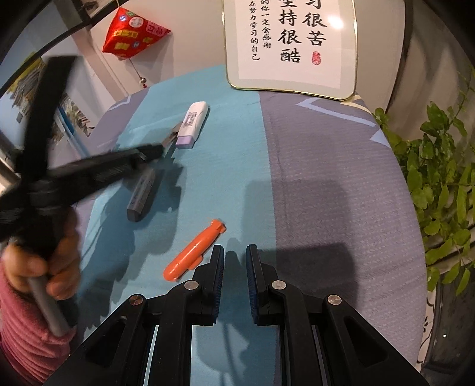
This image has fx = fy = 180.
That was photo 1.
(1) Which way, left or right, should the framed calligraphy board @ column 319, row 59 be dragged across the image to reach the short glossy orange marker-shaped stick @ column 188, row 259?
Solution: left
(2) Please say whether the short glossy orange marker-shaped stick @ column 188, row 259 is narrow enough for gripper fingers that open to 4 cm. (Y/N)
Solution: Y
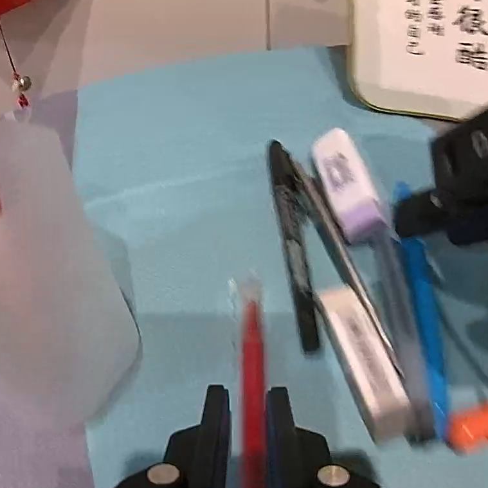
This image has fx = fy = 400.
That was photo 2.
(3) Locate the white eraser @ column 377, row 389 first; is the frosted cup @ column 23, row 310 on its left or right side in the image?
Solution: left
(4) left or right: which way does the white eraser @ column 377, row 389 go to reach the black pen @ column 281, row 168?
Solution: left
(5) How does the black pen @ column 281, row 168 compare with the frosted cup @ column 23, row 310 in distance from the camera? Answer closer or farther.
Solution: farther
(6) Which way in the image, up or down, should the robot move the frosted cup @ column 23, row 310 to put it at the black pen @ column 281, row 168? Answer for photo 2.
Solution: up
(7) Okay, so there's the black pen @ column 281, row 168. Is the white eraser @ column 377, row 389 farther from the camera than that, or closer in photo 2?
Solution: closer
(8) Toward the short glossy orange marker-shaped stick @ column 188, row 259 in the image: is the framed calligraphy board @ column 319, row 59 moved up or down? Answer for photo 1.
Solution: down
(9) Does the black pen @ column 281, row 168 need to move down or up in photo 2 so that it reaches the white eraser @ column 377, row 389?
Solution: down
